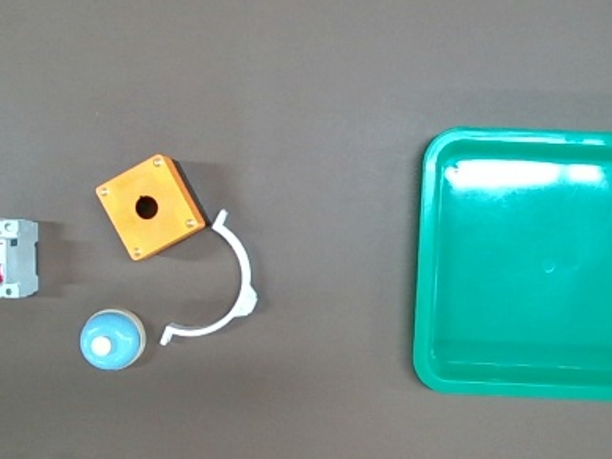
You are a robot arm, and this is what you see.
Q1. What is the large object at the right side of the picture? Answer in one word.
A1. Tray

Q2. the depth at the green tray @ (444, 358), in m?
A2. 0.623 m.

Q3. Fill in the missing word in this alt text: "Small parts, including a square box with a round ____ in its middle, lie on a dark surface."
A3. Hole

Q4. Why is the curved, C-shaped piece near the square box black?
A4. It's white, not black.

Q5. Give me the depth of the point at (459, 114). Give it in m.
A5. 0.619 m.

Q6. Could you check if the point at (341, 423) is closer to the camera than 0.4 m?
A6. No.

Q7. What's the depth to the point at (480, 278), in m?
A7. 0.621 m.

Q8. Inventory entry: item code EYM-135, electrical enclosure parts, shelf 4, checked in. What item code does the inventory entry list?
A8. The inventory entry lists item code EYM-135.

